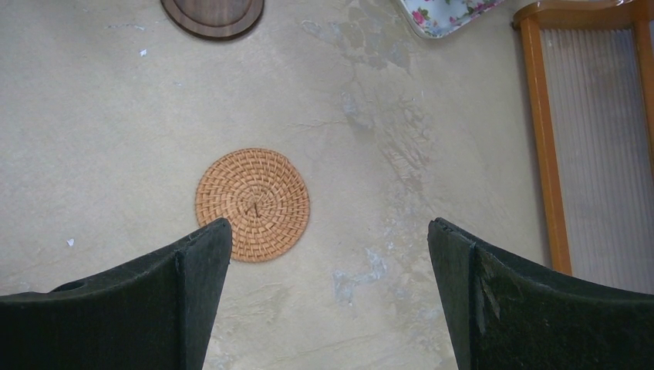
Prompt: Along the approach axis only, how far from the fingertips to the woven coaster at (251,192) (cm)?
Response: 10.1 centimetres

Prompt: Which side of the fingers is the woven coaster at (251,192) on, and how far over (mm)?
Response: 71 millimetres to the left

